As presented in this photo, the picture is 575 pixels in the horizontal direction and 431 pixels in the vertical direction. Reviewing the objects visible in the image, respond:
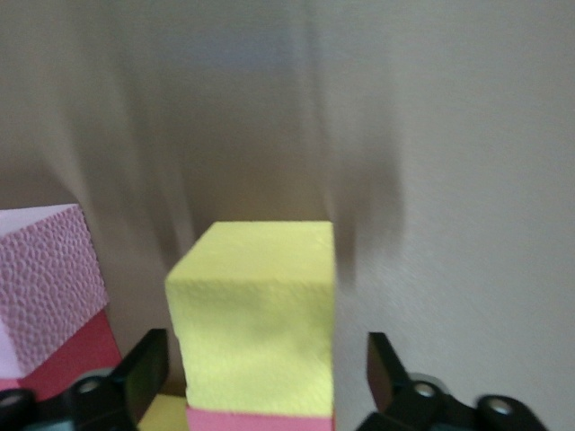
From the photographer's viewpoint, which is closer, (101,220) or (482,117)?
(482,117)

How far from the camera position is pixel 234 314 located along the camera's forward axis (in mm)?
117

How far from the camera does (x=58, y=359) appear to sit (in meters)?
0.169

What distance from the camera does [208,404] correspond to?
0.429 ft

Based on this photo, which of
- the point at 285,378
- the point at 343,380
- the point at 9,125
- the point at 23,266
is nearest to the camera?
the point at 285,378

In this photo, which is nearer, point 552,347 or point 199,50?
point 199,50

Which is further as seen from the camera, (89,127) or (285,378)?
(89,127)

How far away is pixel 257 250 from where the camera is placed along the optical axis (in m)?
0.136

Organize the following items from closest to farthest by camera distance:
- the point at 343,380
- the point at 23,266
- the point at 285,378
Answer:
the point at 285,378 → the point at 23,266 → the point at 343,380

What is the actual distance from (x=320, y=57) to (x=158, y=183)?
3.81 inches

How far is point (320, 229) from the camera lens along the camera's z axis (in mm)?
160

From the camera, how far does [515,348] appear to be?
18.5 centimetres

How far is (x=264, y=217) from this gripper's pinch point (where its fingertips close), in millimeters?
64

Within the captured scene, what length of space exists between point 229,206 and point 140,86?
68 millimetres

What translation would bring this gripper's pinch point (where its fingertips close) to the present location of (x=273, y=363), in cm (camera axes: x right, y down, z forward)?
(0.4, -1.2, -4.3)

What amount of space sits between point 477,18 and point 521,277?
12.1cm

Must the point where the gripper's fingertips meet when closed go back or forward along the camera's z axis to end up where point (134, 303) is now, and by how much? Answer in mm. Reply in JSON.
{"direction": "forward", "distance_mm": 33}

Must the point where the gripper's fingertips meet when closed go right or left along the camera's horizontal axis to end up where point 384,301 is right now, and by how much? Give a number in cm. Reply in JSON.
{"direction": "right", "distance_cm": 6.0}

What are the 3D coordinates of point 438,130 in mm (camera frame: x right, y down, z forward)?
(66, -39, 154)

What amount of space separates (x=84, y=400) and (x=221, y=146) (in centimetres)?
11.1

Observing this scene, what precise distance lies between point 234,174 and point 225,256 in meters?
0.051

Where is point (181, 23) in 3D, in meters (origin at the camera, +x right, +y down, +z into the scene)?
(-0.047, -0.084, 0.149)

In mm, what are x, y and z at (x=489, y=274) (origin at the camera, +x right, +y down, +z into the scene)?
(99, 27, 173)

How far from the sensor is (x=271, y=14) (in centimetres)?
14.5

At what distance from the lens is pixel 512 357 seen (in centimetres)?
18.7

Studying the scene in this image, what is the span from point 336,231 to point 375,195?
0.026 meters

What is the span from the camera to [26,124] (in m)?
0.169
